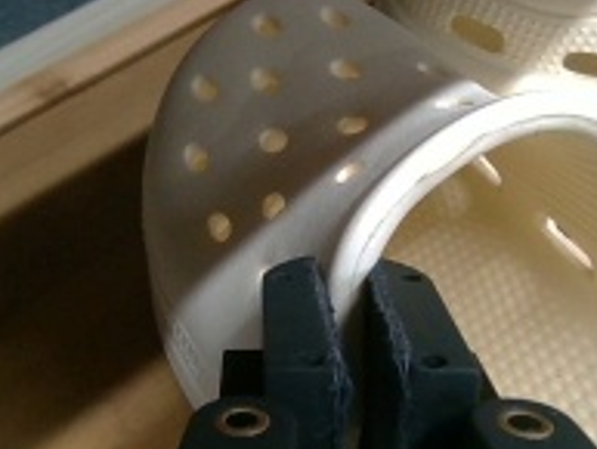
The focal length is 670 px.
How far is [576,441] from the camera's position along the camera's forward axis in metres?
0.067

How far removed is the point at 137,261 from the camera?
0.235 meters

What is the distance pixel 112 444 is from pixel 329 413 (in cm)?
13.6

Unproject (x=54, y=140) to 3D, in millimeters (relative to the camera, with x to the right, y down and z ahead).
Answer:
(-100, -34, 274)

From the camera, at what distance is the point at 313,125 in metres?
0.167

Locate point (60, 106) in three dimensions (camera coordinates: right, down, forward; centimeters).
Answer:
(-10.1, -5.0, 28.6)

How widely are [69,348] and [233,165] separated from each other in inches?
3.63

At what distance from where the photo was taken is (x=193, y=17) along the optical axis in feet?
1.037

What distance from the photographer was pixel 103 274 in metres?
0.232

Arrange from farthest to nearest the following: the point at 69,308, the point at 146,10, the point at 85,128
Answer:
the point at 146,10 → the point at 85,128 → the point at 69,308

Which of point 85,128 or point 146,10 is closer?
point 85,128

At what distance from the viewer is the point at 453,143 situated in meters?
0.117

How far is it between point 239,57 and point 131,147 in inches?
3.93

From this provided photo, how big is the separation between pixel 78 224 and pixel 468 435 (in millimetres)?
203

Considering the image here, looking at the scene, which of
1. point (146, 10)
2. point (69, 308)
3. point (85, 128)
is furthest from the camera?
point (146, 10)

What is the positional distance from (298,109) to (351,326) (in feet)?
0.267

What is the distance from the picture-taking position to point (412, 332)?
0.085m

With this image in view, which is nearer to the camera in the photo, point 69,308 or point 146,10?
point 69,308

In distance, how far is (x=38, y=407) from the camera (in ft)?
0.664

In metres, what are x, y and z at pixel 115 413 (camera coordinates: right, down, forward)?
(-0.056, 0.058, 0.200)

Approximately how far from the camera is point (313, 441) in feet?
0.257

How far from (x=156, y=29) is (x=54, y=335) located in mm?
158
